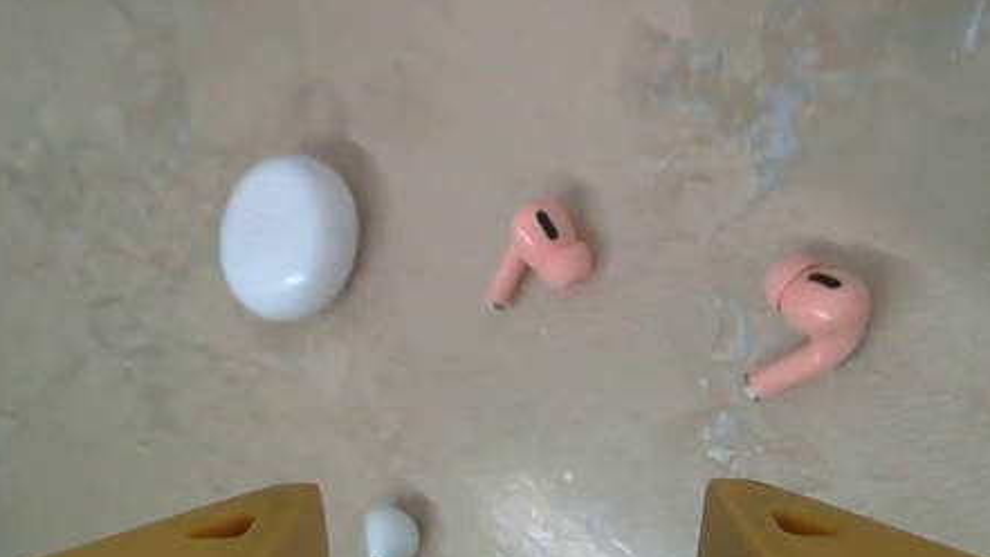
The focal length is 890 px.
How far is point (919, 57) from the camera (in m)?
0.179
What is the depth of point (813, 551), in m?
0.075
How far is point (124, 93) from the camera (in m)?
0.356
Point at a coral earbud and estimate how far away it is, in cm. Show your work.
Location: (820, 299)
Opposite edges: (801, 382), (823, 265)
Apparent span = √((823 - 801)² + (382 - 265)²) = 119 px
True span ≈ 2.5 cm
Distance from the camera = focal length · true span / apparent span = 890 · 2.5 / 119 = 18.7 cm
